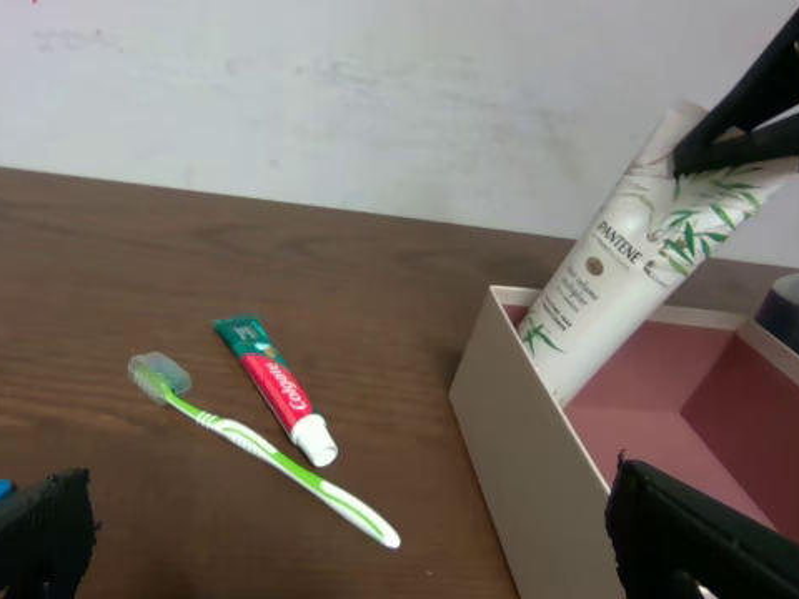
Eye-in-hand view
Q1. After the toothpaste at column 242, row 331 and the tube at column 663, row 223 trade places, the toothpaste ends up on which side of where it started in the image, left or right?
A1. right

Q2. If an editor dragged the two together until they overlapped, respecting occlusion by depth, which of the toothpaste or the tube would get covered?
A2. the toothpaste

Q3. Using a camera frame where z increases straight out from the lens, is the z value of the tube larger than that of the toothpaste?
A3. no

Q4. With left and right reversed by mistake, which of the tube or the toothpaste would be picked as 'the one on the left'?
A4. the tube

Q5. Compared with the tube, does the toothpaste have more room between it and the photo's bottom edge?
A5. no

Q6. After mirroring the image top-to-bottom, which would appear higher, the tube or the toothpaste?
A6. the toothpaste

